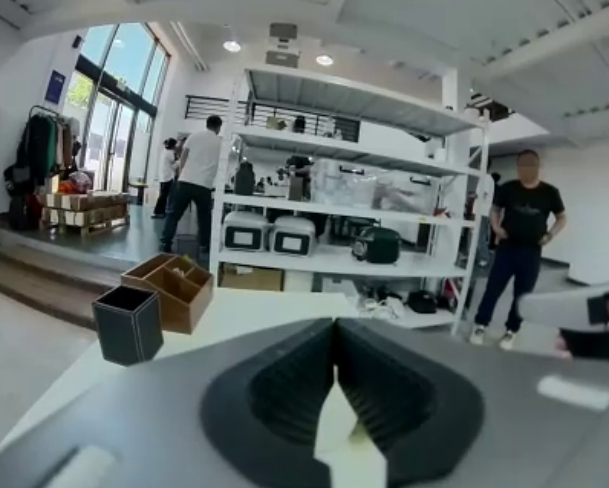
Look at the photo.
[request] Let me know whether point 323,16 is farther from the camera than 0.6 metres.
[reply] yes
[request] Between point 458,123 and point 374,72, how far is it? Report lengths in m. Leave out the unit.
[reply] 6.08
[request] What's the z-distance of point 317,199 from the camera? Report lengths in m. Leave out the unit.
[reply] 1.46
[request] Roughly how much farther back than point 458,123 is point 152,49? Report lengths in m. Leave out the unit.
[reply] 2.36
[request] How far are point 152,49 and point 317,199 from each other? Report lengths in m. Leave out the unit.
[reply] 6.11
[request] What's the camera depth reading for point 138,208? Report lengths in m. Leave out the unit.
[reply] 4.46
